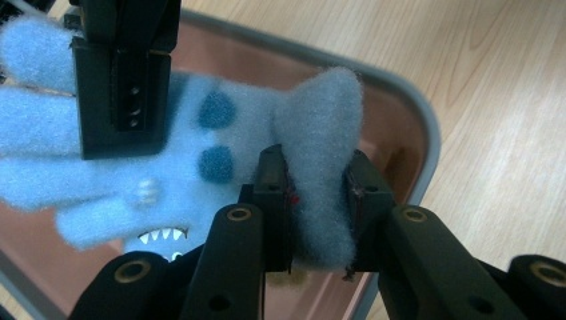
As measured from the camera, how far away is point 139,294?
4.3 cm

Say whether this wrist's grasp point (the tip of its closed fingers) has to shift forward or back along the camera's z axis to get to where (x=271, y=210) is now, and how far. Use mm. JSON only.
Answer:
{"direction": "back", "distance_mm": 49}

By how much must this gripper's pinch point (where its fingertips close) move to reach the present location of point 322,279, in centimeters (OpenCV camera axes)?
(1.7, 7.4, 8.5)

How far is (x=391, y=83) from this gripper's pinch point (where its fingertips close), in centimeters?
6.0

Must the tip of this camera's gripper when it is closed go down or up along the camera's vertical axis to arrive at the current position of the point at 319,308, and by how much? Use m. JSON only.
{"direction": "down", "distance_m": 0.093}

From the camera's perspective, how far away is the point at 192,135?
11.1cm

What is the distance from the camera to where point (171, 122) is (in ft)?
0.35

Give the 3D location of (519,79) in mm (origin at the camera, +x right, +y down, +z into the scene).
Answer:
(168, -58, 204)

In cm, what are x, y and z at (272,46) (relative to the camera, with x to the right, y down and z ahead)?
(-0.6, -6.3, 16.0)

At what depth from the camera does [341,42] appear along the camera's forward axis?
9.73 inches

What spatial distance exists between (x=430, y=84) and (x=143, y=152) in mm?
206

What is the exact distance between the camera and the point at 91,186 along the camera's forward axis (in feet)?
0.33

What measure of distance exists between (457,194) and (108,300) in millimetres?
210

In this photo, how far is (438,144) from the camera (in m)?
0.12

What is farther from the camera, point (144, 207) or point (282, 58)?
point (282, 58)

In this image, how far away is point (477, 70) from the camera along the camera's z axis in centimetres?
21.2

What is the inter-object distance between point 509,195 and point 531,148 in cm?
3.6

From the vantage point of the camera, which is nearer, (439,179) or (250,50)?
(250,50)

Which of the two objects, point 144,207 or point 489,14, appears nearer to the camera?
point 144,207

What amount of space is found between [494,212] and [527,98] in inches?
3.34

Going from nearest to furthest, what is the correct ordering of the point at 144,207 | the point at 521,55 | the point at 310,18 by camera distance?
the point at 144,207
the point at 521,55
the point at 310,18

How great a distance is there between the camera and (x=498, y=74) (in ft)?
0.68

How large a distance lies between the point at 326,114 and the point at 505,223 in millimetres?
172

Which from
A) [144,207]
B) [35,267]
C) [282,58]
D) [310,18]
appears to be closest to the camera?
[144,207]

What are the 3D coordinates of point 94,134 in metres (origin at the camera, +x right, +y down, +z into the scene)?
(-0.057, -0.008, 0.087)

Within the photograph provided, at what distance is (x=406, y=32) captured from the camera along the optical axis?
0.23 meters

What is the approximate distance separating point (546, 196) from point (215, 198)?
0.21 meters
